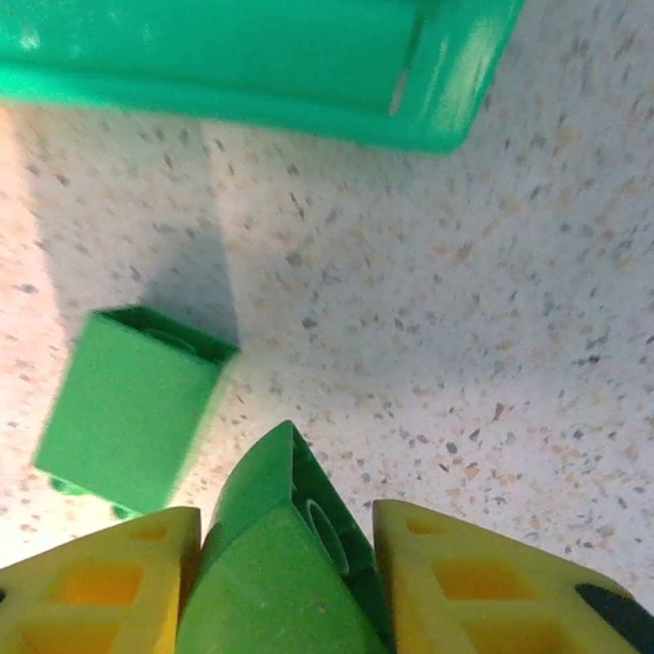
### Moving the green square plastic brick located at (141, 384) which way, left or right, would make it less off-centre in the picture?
Right

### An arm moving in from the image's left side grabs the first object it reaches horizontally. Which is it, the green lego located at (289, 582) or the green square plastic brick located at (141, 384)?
The green square plastic brick

